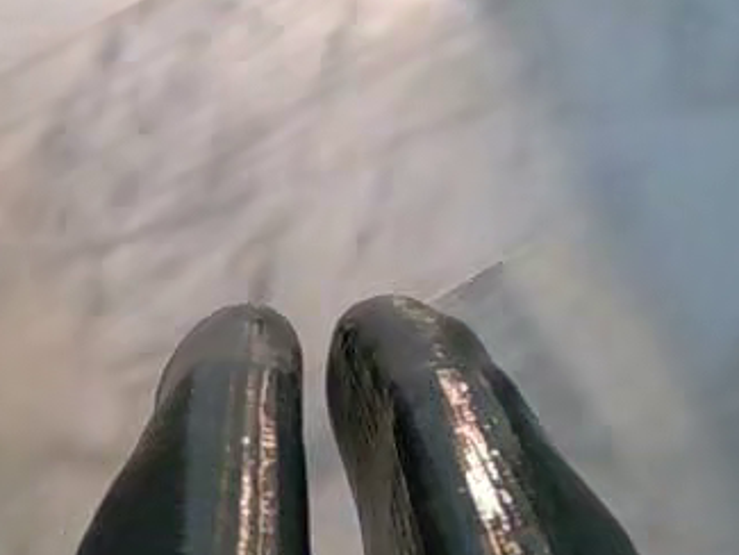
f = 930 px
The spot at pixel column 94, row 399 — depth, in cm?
It's roughly 64 centimetres from the lens.

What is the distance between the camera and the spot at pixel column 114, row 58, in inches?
28 inches or so.

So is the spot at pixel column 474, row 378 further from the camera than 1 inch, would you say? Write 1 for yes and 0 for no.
1

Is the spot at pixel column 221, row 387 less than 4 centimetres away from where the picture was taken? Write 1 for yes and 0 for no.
0

